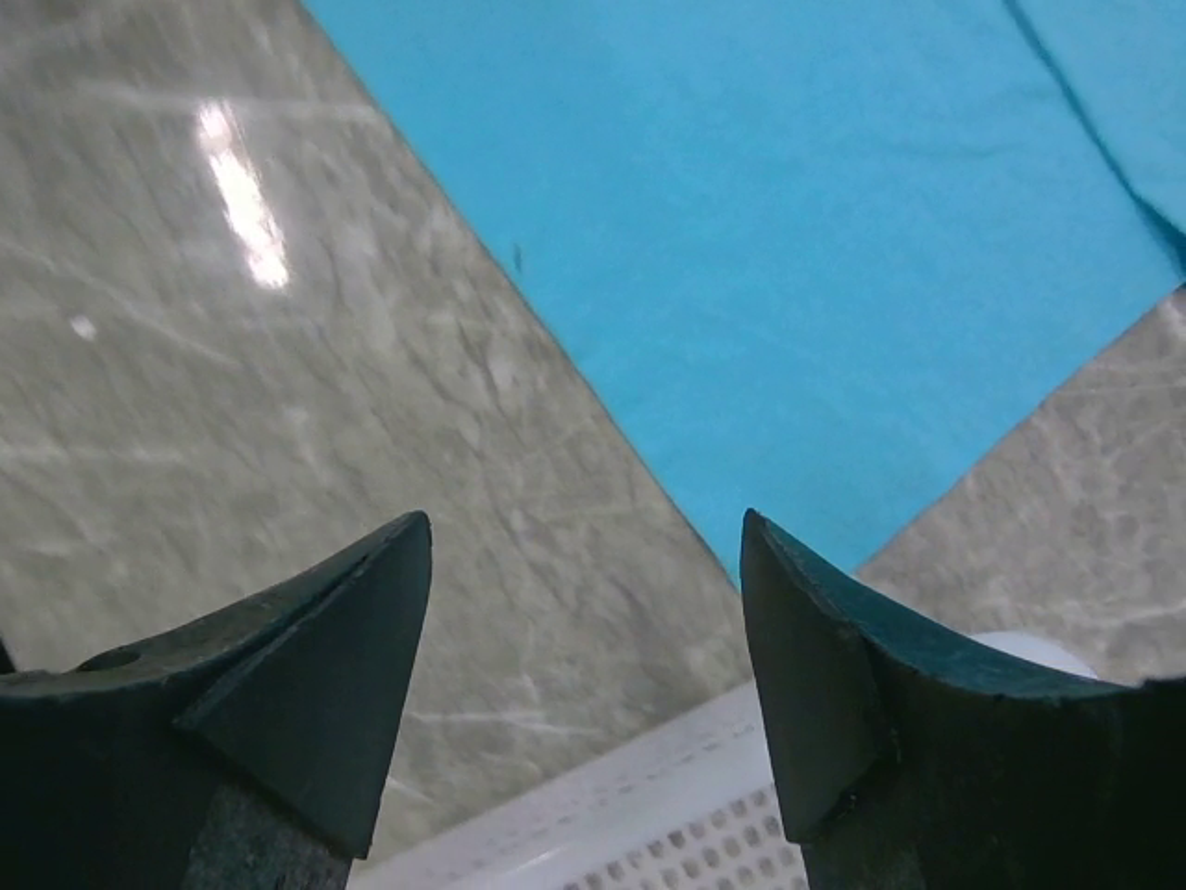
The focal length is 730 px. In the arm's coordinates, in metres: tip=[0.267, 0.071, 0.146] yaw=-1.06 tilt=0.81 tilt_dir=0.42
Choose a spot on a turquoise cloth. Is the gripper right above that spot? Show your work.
Turquoise cloth: pixel (821, 236)
Where the gripper would land: (562, 463)
Error right in the picture ≈ 0.101 m
Error up in the picture ≈ 0.089 m
Picture right, in the arm's axes = (cos(yaw), sin(yaw)) = (cos(-1.06), sin(-1.06)) = (0.489, -0.872)
Picture up, in the arm's axes = (-sin(yaw), cos(yaw)) = (0.872, 0.489)
Move = error right × picture right + error up × picture up = 0.101 × (0.489, -0.872) + 0.089 × (0.872, 0.489) = (0.127, -0.045) m
New position = tip + move = (0.267, 0.071) + (0.127, -0.045) = (0.394, 0.026) m
Distance to move = √(0.127² + (-0.045)²) = 0.135 m
Lined up (within 0.02 m)? 0.135 ≥ 0.02, so no
